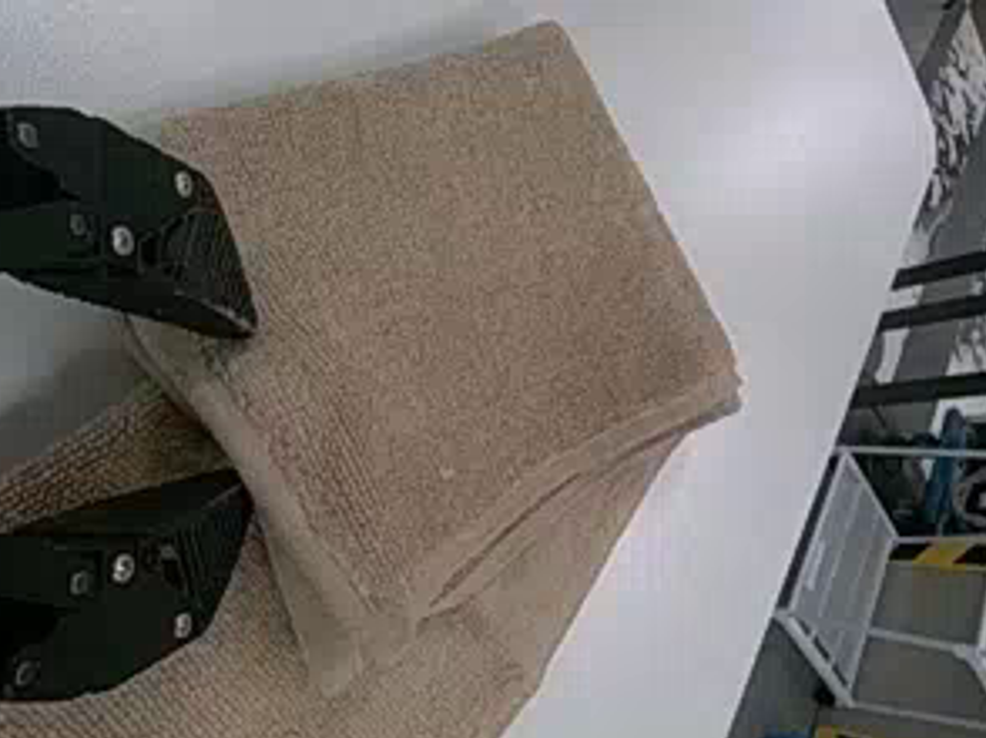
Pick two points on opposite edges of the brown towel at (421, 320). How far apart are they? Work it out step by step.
True span ≈ 16.5 cm
Edge pixels: (296, 91), (540, 538)
Span in pixels = √((540 − 296)² + (538 − 91)²) = 509 px
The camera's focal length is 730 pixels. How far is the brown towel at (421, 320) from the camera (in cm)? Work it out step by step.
Distance = focal length × true span / span in pixels = 730 × 16.5 / 509 = 23.7 cm
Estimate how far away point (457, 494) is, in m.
0.232
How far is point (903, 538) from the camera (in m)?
2.140
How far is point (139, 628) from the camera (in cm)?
14.0
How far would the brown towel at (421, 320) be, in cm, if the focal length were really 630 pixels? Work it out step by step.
Distance = focal length × true span / span in pixels = 630 × 16.5 / 509 = 20.4 cm
